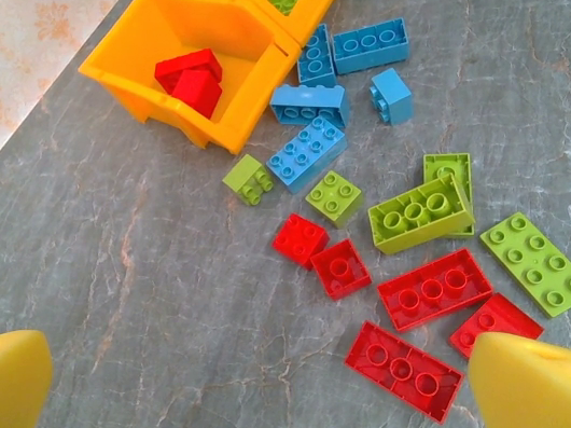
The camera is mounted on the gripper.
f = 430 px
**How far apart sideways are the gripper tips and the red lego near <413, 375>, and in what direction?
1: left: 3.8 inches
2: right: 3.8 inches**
2

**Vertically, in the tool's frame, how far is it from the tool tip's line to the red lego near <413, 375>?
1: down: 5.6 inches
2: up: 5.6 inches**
1

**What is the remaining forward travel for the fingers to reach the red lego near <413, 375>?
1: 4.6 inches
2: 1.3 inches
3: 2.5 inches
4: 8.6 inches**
1

